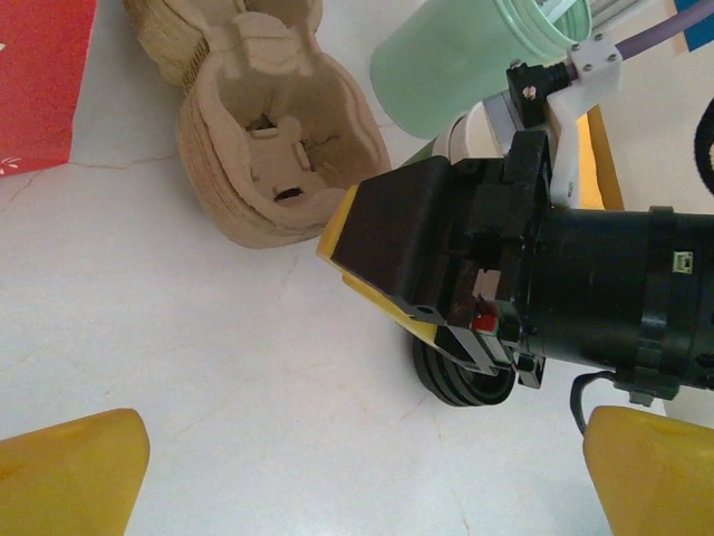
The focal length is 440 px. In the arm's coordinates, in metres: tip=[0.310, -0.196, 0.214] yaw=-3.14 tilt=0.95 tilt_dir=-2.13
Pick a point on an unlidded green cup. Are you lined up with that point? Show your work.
Unlidded green cup: pixel (444, 61)
Going straight down, the gripper lands at: (155, 418)
Error right in the image ≈ 0.166 m
Error up in the image ≈ 0.271 m
Image right, in the arm's axes = (cos(yaw), sin(yaw)) = (cos(-3.14), sin(-3.14)) = (-1.000, -0.002)
Image up, in the arm's axes = (-sin(yaw), cos(yaw)) = (0.002, -1.000)
Move = error right × image right + error up × image up = 0.166 × (-1.000, -0.002) + 0.271 × (0.002, -1.000) = (-0.165, -0.271) m
Goal = tip + move = (0.310, -0.196) + (-0.165, -0.271) = (0.145, -0.467) m
Distance to move = √((-0.165)² + (-0.271)²) = 0.317 m
Lined up (within 0.02 m)? 0.317 ≥ 0.02, so no
